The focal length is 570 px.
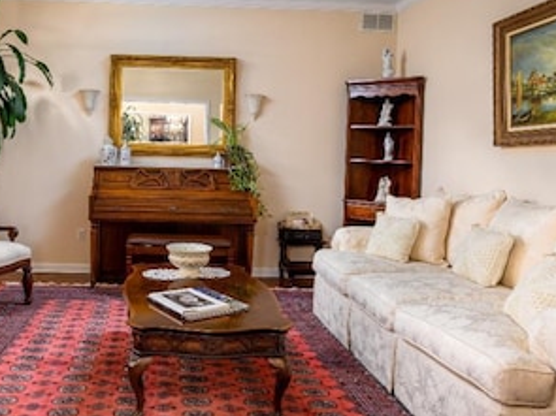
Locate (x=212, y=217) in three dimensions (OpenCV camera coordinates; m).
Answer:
(-0.59, 0.07, 4.91)

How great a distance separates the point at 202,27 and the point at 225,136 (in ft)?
3.57

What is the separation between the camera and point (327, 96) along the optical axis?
5697 mm

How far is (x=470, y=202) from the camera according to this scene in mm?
4031

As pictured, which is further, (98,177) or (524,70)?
(98,177)

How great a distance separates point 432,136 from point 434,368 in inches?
118

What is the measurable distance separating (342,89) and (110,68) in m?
2.27

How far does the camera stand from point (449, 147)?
4.96 m

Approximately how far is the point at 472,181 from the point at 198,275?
2440 mm

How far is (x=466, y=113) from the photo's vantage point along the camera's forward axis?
186 inches

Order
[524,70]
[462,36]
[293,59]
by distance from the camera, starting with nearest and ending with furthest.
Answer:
[524,70], [462,36], [293,59]

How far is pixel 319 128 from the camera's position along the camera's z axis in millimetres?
5704

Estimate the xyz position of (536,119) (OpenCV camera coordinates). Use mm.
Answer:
(1571, -576, 3905)

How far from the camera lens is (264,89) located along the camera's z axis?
5545 mm

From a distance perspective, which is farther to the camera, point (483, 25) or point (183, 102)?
point (183, 102)

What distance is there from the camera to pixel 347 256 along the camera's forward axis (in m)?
3.93

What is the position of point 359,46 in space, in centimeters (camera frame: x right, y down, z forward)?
(76, -161, 574)

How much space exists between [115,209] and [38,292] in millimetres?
926

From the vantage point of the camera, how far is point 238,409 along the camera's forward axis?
2655mm

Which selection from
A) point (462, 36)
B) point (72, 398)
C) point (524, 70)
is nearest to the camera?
point (72, 398)

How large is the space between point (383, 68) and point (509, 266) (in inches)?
110

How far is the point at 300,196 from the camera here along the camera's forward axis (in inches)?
225

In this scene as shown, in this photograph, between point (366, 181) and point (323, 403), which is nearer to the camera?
point (323, 403)
